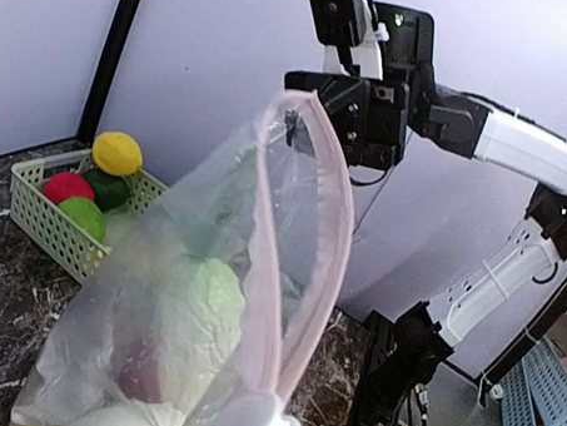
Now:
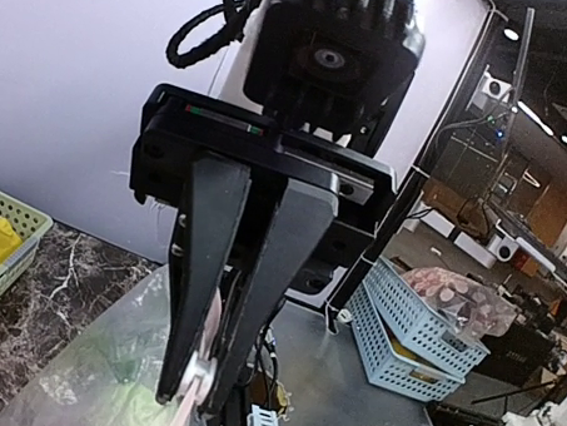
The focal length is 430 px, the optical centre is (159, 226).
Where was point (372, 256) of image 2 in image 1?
[536, 333]
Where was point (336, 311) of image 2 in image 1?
[490, 385]
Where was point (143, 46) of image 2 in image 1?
hidden
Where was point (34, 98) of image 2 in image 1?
[236, 122]
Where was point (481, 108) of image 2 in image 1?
out of view
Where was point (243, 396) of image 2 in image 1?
out of view
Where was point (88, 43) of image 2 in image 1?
hidden
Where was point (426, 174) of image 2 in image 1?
out of view
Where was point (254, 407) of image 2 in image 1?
out of view
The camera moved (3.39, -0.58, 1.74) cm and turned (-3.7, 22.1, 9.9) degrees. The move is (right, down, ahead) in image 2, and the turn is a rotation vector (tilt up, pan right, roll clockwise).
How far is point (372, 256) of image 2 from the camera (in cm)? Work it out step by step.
Match in image 1: (536, 333)
Lens distortion: too large to triangulate
Estimated depth ≈ 77.7 cm
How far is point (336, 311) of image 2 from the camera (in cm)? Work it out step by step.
Match in image 1: (490, 385)
Lens distortion: too large to triangulate
Estimated depth ≈ 83.9 cm
